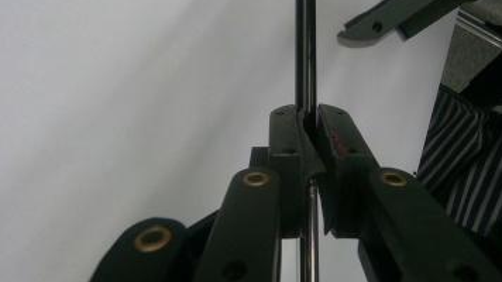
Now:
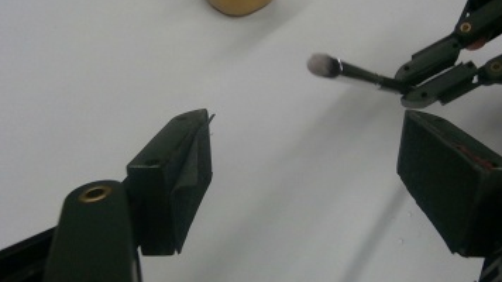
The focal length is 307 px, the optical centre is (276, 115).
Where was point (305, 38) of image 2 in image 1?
out of view
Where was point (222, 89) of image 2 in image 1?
[102, 5]
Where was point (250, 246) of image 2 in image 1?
[174, 190]
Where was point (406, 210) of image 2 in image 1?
hidden
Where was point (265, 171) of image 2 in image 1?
[179, 101]
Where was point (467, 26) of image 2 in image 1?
moved
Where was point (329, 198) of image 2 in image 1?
[259, 118]
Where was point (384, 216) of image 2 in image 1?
hidden
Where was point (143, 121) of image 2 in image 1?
out of view
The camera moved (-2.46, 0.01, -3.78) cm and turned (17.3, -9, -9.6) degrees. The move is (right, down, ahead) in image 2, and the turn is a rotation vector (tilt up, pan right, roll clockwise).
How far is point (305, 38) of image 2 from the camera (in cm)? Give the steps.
Match in image 1: out of view, so can't triangulate
Depth by eye ≈ 32.0 cm
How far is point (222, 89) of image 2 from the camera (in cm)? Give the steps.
Match in image 1: (102, 5)
Lens distortion: small
Without the rotation = (102, 5) rotated by (-17.3, 9, 9.6) degrees = (180, 86)
Parallax in x = 180 − 222 = -42 px
Pixels from centre = 180 − 276 = -96 px
Depth = (focal length × move right − pixels from centre × move ahead) / parallax = (307 × (-2.46) − (-96) × (-3.78)) / (-42) = (-755.22 − 362.88) / (-42) = -1118.1 / (-42) = 26.6 cm
